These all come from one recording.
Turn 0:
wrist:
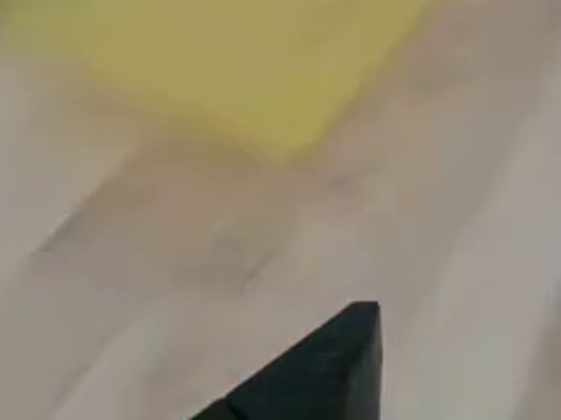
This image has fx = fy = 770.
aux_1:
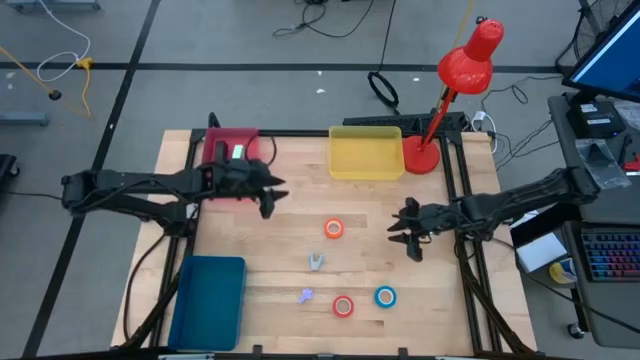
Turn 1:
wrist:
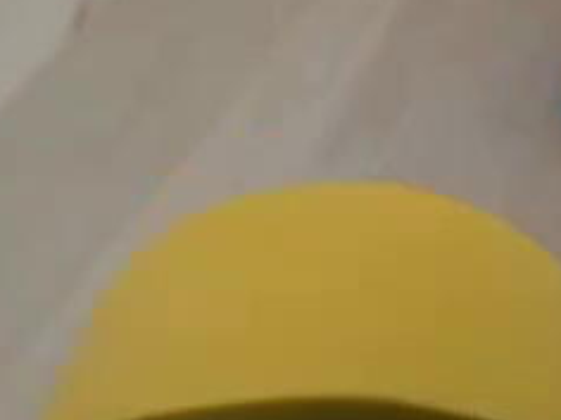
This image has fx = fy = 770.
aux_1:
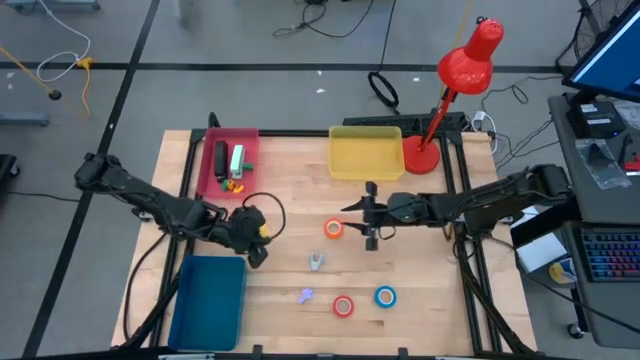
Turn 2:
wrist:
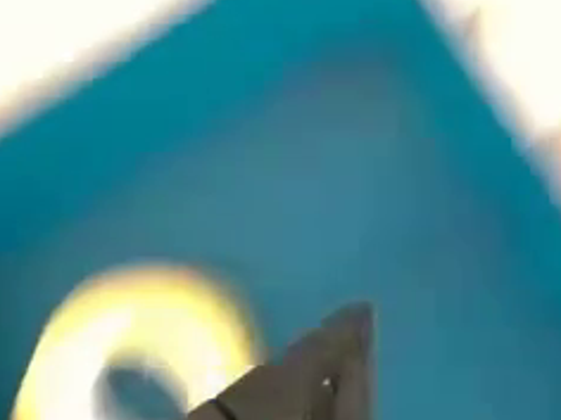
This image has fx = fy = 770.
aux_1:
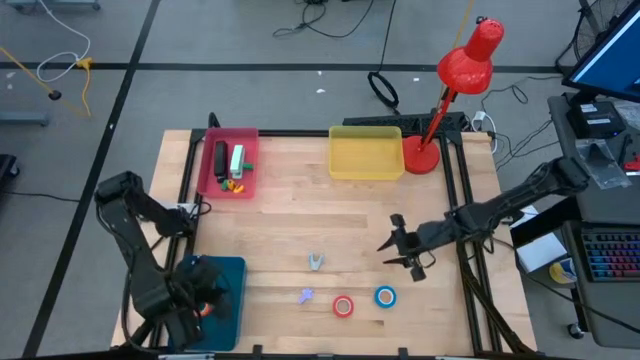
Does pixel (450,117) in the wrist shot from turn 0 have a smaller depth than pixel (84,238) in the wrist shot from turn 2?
no
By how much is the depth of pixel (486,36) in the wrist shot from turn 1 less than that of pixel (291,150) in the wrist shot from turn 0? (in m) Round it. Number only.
0.09
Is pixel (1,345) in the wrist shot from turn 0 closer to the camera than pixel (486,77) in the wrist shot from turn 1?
no
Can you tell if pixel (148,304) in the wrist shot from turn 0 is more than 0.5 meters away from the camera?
no
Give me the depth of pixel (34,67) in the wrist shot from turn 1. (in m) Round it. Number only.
0.24
